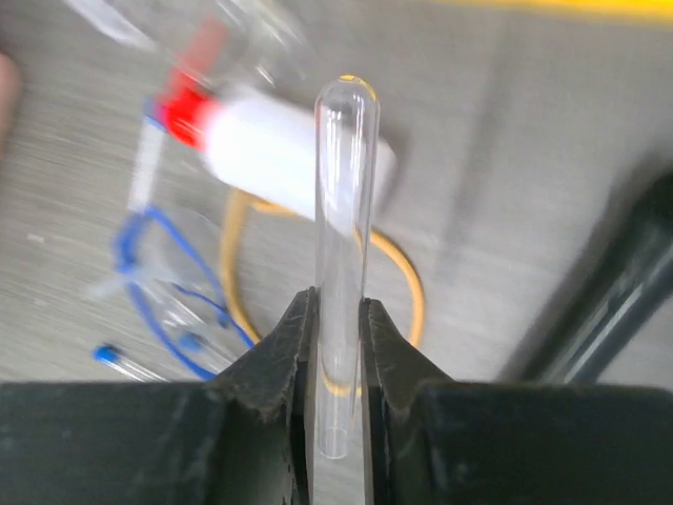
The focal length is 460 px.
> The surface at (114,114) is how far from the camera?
Its depth is about 33.0 centimetres.
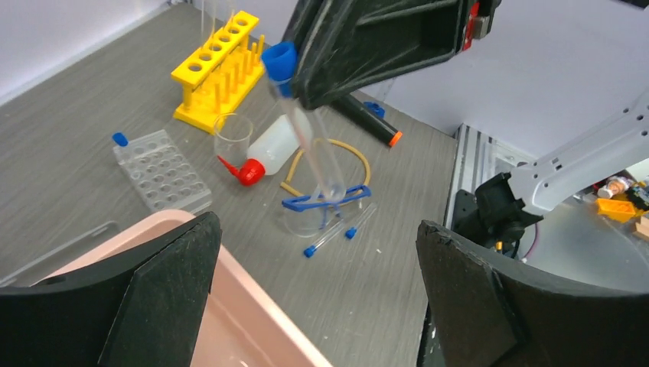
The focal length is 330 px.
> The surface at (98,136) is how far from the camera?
Its depth is about 50.2 centimetres.
